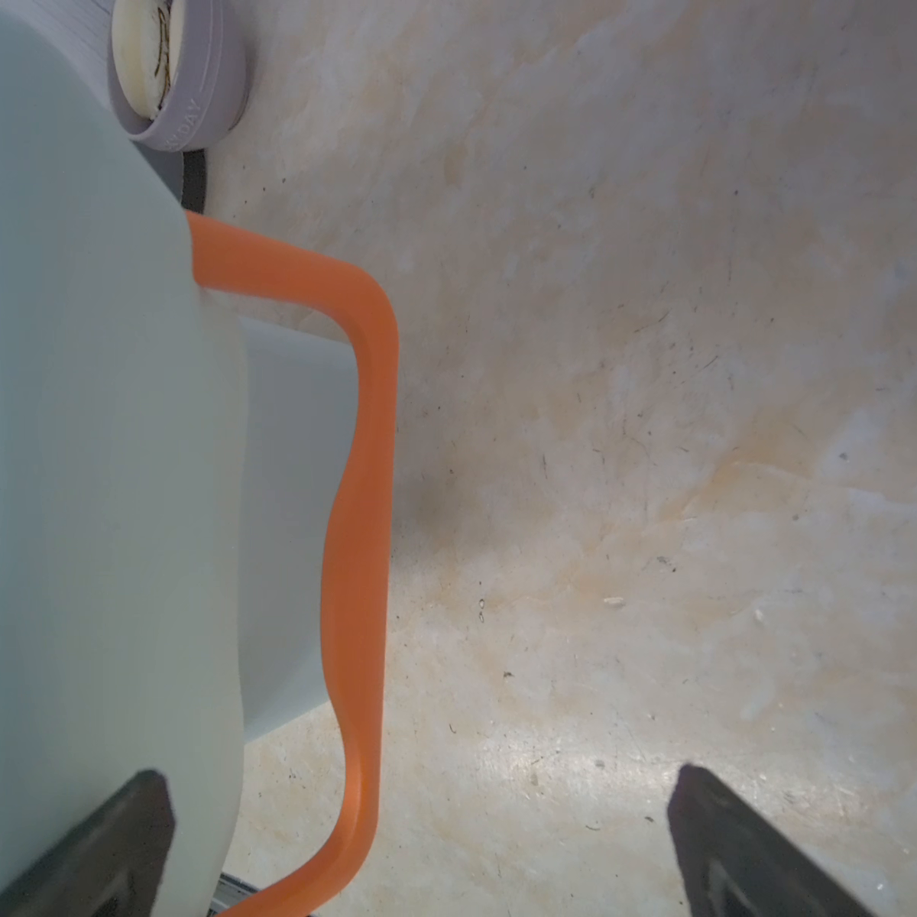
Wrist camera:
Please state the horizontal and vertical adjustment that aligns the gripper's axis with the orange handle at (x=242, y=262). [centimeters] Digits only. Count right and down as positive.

-4.0, -7.7

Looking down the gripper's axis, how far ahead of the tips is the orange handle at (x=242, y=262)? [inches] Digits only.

2.1

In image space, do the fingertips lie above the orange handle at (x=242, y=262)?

no

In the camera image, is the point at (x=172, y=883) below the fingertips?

yes

